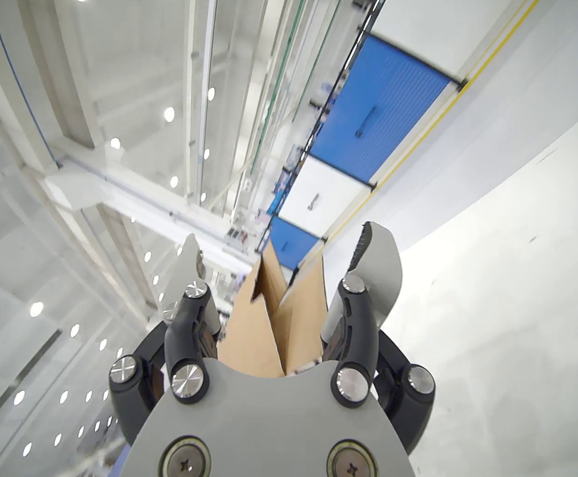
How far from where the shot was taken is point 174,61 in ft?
11.760

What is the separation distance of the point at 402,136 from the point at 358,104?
0.676 metres

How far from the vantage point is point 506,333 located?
277mm

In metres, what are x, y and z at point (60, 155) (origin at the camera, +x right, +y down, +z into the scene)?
(-3.056, -1.099, 2.637)

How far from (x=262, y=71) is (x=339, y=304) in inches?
223.21

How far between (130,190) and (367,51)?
3.497 m

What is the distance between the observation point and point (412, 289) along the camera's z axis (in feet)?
1.617

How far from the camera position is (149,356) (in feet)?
0.243

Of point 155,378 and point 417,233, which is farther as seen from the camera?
point 417,233

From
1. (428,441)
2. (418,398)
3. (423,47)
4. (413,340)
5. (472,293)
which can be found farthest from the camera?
(423,47)

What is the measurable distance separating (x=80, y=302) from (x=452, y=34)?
262.25 inches

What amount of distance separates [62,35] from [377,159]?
3.871 meters

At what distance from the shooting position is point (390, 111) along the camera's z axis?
2529 mm

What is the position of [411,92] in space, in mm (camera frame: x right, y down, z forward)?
(1344, -1605, 2341)

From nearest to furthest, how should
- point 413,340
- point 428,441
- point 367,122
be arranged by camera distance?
point 428,441 < point 413,340 < point 367,122

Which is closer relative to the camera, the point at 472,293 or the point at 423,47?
the point at 472,293

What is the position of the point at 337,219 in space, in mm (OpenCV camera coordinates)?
(794, -308, 3845)

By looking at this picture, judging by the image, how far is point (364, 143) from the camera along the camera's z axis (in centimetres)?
286.0

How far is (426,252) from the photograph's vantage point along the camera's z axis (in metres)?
0.509

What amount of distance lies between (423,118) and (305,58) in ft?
9.874

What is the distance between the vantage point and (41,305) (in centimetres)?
319.2

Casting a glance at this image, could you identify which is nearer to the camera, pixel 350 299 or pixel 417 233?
pixel 350 299

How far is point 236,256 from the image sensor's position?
3.835m
